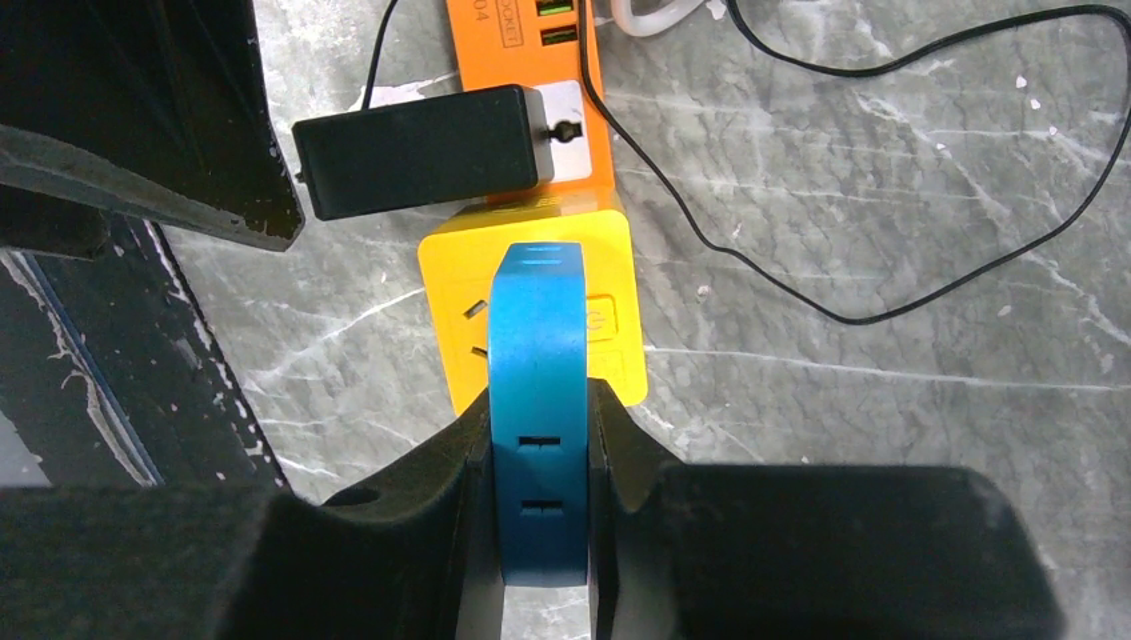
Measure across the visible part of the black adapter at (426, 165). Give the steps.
True span ≈ 2.9 cm
Endpoints: (416, 101), (433, 202)
Apparent span = √((433 - 416)² + (202 - 101)²) = 102 px
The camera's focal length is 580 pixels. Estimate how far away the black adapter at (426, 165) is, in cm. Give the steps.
Depth = focal length × true span / apparent span = 580 × 2.9 / 102 = 16.5 cm
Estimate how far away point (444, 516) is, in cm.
7.2
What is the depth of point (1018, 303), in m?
0.249
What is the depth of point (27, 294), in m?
0.262
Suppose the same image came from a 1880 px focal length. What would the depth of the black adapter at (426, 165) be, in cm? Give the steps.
Depth = focal length × true span / apparent span = 1880 × 2.9 / 102 = 53.5 cm
